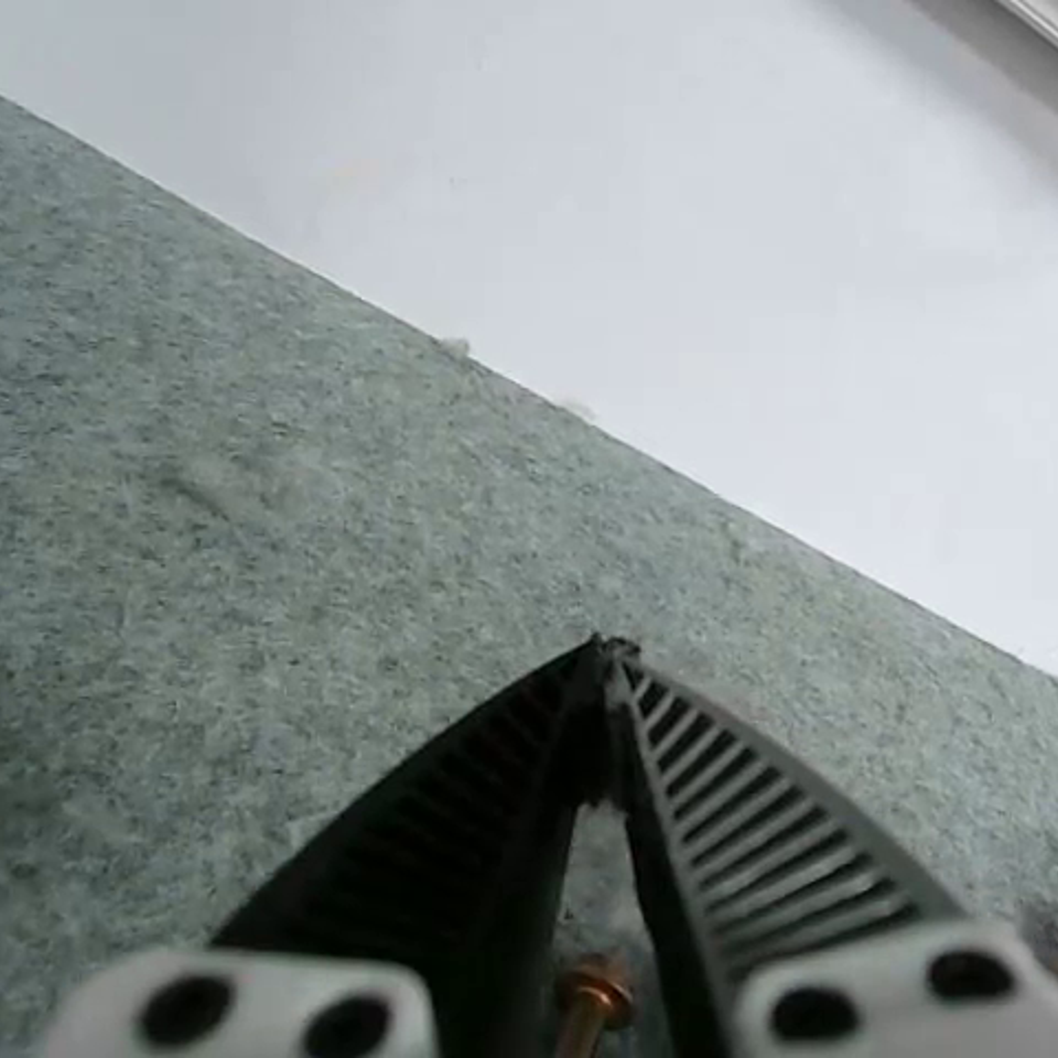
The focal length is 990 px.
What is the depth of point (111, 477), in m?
0.286
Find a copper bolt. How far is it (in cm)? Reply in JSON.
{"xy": [591, 990], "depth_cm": 23.4}
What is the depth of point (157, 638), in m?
0.254
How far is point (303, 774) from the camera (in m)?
0.247
